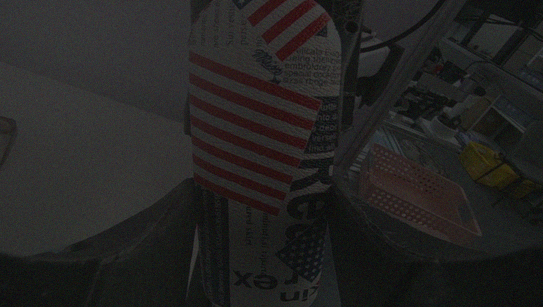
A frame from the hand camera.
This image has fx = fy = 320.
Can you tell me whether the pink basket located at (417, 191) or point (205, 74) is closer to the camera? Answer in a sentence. Of the pink basket located at (417, 191) and point (205, 74), the camera is closer to point (205, 74).
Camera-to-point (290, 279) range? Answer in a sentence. From where the picture was taken, point (290, 279) is about 14.8 cm away.
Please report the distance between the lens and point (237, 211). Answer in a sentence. The distance from the camera to point (237, 211) comes out to 13.6 cm.
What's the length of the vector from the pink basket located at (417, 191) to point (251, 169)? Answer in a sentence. The distance of the pink basket located at (417, 191) from point (251, 169) is about 99.4 cm.
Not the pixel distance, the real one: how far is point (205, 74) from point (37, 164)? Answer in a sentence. Going straight from point (205, 74) to point (37, 164) covers 57.0 cm.
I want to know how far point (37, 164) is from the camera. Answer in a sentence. The distance between the lens and point (37, 164) is 54.1 cm.
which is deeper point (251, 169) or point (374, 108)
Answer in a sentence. Checking point (251, 169) against point (374, 108), the farther from the camera turns out to be point (374, 108).
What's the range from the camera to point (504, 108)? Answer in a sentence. The depth of point (504, 108) is 390.3 cm.
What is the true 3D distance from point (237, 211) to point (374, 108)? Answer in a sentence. The distance of point (237, 211) from point (374, 108) is about 76.5 cm.
